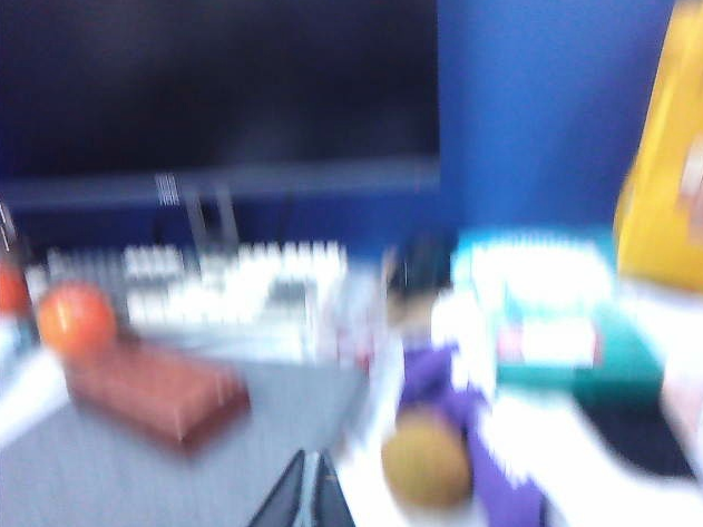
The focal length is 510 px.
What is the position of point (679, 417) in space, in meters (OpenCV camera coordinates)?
(0.219, 0.103, 0.337)

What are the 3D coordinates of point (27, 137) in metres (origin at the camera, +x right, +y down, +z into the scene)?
(-0.365, -0.142, 0.577)

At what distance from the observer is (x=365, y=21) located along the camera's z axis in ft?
1.589

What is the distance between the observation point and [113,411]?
40.3 cm

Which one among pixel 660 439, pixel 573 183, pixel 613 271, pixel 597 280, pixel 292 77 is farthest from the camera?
pixel 573 183

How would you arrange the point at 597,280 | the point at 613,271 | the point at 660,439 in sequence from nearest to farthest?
the point at 660,439, the point at 597,280, the point at 613,271

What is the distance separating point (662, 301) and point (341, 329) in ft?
1.136

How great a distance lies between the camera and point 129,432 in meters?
0.396

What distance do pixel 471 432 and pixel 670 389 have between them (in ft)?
0.482

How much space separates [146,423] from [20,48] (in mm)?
430

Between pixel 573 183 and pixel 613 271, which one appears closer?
pixel 613 271

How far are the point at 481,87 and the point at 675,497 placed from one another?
458 mm

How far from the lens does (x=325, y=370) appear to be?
44.1 centimetres

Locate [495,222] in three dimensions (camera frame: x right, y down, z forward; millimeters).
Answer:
(188, -54, 659)

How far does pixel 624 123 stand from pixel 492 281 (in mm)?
312

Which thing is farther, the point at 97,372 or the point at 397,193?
the point at 397,193

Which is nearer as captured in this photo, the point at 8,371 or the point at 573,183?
the point at 8,371

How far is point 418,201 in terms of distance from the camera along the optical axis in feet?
2.169

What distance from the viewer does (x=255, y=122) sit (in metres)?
0.537

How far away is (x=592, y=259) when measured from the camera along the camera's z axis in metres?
0.442

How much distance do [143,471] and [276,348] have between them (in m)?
0.207

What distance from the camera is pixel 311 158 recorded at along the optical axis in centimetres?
54.4

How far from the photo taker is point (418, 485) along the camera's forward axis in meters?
0.315
